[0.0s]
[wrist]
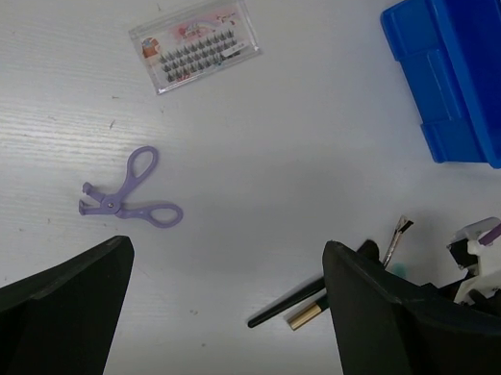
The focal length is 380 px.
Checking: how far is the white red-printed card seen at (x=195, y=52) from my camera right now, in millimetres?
375 mm

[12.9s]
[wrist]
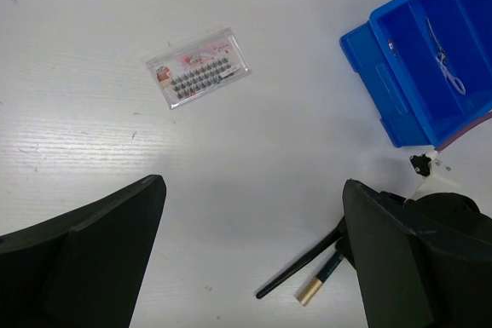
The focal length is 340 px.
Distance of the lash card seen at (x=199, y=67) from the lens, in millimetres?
427 mm

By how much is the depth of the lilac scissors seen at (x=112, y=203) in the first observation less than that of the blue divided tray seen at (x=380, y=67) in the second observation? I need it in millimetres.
69 mm

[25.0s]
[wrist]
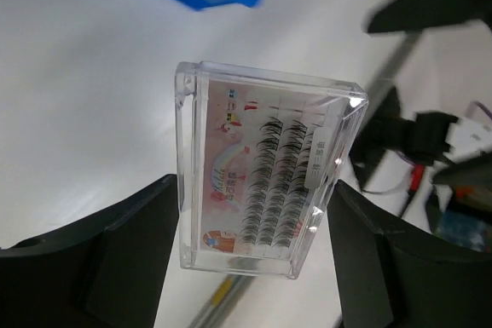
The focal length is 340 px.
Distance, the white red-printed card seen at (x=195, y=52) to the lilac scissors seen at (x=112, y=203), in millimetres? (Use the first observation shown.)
170 mm

